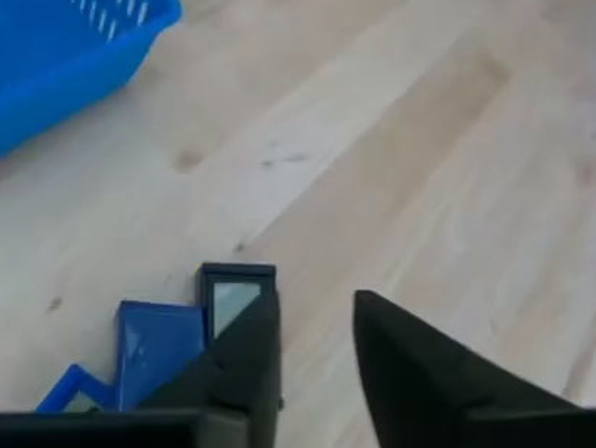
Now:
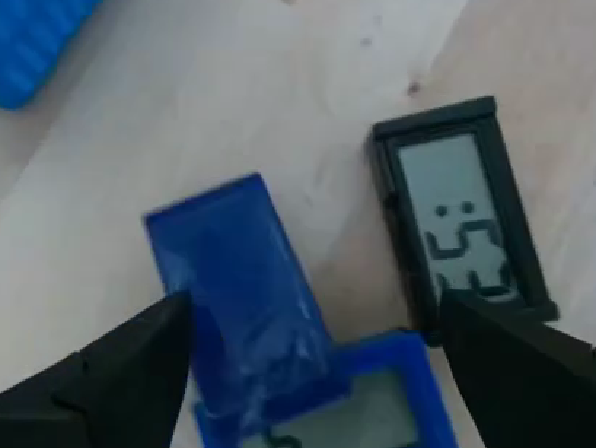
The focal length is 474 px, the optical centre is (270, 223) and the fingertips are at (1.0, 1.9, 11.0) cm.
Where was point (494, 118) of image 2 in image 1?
[273, 278]
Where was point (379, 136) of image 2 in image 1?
[205, 271]
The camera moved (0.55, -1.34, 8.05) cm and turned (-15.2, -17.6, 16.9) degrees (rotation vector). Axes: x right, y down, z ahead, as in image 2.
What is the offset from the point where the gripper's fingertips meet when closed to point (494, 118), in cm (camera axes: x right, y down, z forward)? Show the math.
In image 1: (273, 278)
Lens distortion: small
Corrected for the turn = (273, 278) rotated by (15.2, 17.6, -16.9) degrees = (421, 126)
Shift in x = 421 - 494 = -73 px
Pixels from centre = 421 - 270 = 151 px
Depth = (focal length × move right - pixels from centre × move ahead) / shift = (474 × 0.55 - 151 × 8.05) / (-73) = (260.7 - 1215.55) / (-73) = -954.85 / (-73) = 13.1 cm
Right of the camera = (x - centre x) × depth / focal length = (494 - 270) × 13.1 / 474 = 6.2 cm
Down from the camera = (y - centre y) × depth / focal length = (118 - 223) × 13.1 / 474 = -2.9 cm
From the fingertips = (right, down, depth) - fingertips = (6.2, -2.9, 13.1) - (1.0, 1.9, 11.0) = (5.2, -4.8, 2.1) cm
Between the fingers? no
